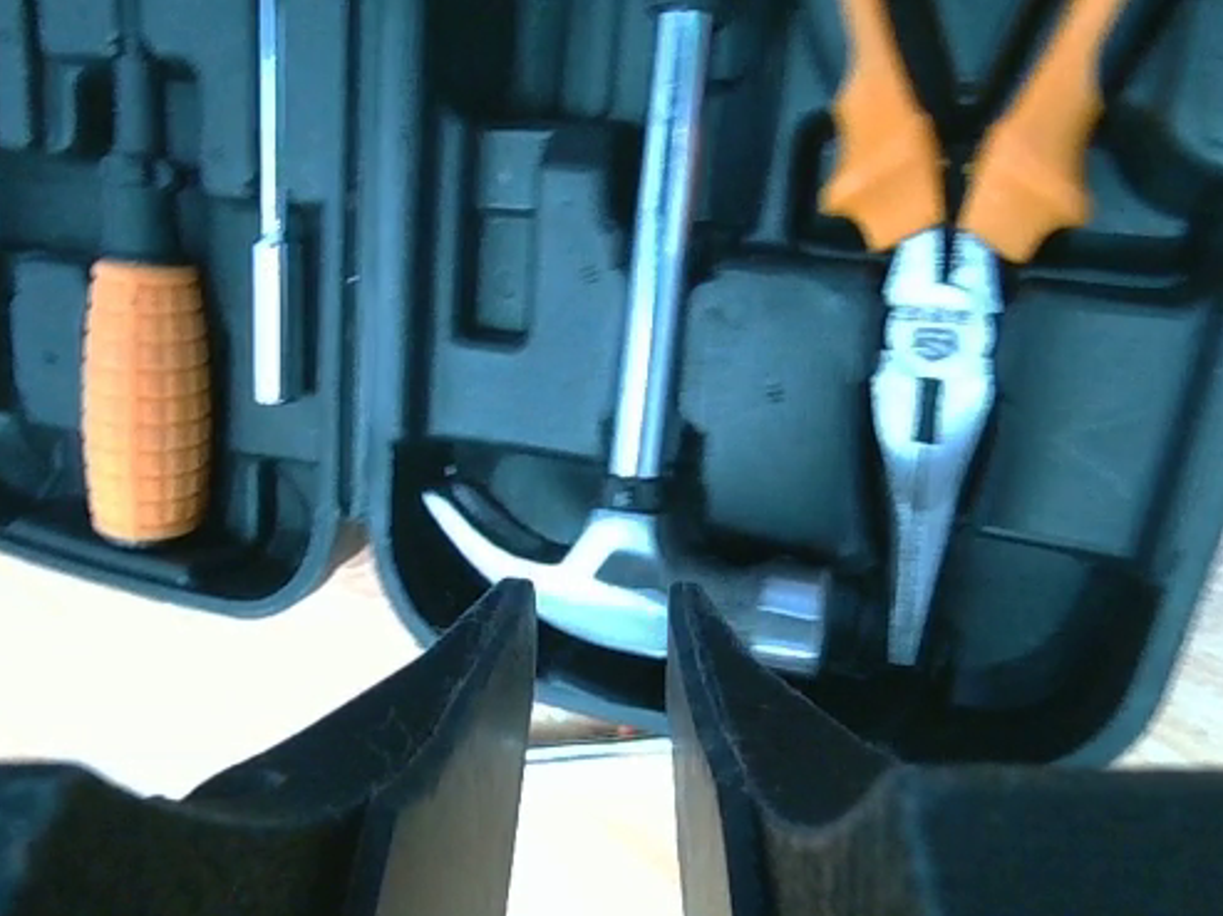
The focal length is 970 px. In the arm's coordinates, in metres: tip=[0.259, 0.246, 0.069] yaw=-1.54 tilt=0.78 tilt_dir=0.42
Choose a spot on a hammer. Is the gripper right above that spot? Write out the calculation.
Hammer: pixel (606, 597)
Spot straight below the gripper: (643, 576)
Gap right in the picture ≈ -0.006 m
Gap up in the picture ≈ -0.004 m
Picture right, in the arm's axes = (cos(yaw), sin(yaw)) = (cos(-1.54), sin(-1.54)) = (0.031, -1.000)
Picture up, in the arm's axes = (-sin(yaw), cos(yaw)) = (1.000, 0.031)
Move = gap right × picture right + gap up × picture up = -0.006 × (0.031, -1.000) + (-0.004) × (1.000, 0.031) = (-0.004, 0.006) m
Goal = tip + move = (0.259, 0.246) + (-0.004, 0.006) = (0.255, 0.252) m
Length of the move = √((-0.004)² + 0.006²) = 0.007 m
Lined up (within 0.02 m)? 0.007 < 0.02, so yes
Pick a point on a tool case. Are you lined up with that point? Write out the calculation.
Tool case: pixel (467, 28)
Spot straight below the gripper: (643, 576)
Gap right in the picture ≈ -0.038 m
Gap up in the picture ≈ 0.097 m
Picture right, in the arm's axes = (cos(yaw), sin(yaw)) = (cos(-1.54), sin(-1.54)) = (0.031, -1.000)
Picture up, in the arm's axes = (-sin(yaw), cos(yaw)) = (1.000, 0.031)
Move = gap right × picture right + gap up × picture up = -0.038 × (0.031, -1.000) + 0.097 × (1.000, 0.031) = (0.096, 0.041) m
Goal = tip + move = (0.259, 0.246) + (0.096, 0.041) = (0.355, 0.287) m
Length of the move = √(0.096² + 0.041²) = 0.104 m
Lined up (within 0.02 m)? 0.104 ≥ 0.02, so no
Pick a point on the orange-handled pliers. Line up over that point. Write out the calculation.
Orange-handled pliers: pixel (1025, 177)
Spot straight below the gripper: (643, 576)
Gap right in the picture ≈ 0.058 m
Gap up in the picture ≈ 0.065 m
Picture right, in the arm's axes = (cos(yaw), sin(yaw)) = (cos(-1.54), sin(-1.54)) = (0.031, -1.000)
Picture up, in the arm's axes = (-sin(yaw), cos(yaw)) = (1.000, 0.031)
Move = gap right × picture right + gap up × picture up = 0.058 × (0.031, -1.000) + 0.065 × (1.000, 0.031) = (0.067, -0.056) m
Goal = tip + move = (0.259, 0.246) + (0.067, -0.056) = (0.326, 0.190) m
Length of the move = √(0.067² + (-0.056)²) = 0.087 m
Lined up already (within 0.02 m)? 0.087 ≥ 0.02, so no
